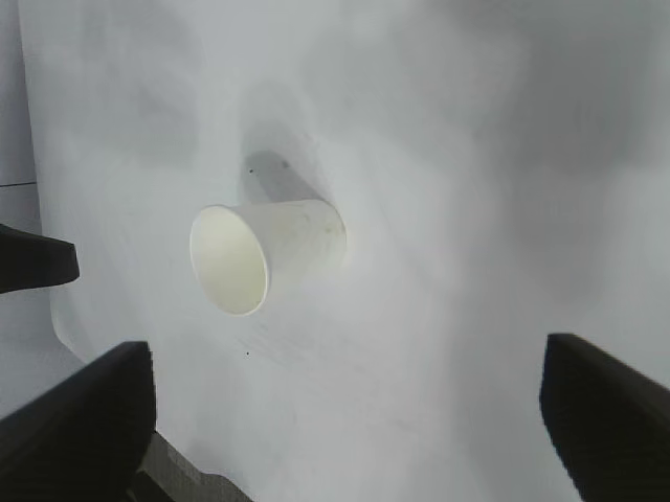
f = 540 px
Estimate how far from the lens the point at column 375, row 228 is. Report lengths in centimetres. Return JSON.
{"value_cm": 33}

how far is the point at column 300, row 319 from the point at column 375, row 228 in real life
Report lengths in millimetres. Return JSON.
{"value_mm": 100}

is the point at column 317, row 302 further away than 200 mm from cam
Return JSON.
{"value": true}

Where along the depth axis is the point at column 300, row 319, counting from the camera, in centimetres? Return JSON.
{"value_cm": 38}

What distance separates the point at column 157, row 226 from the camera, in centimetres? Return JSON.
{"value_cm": 49}

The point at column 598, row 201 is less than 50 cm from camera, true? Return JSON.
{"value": true}

